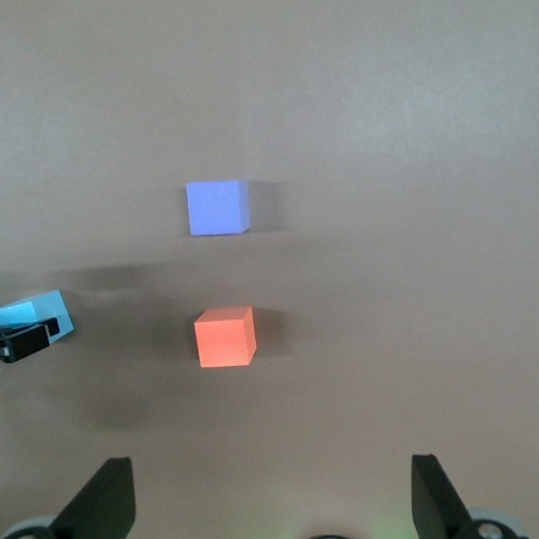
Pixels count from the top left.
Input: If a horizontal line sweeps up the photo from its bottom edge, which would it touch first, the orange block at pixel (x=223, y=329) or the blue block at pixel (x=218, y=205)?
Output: The orange block.
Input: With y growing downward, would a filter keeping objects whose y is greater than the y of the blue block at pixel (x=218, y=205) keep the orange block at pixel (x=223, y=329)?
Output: Yes.
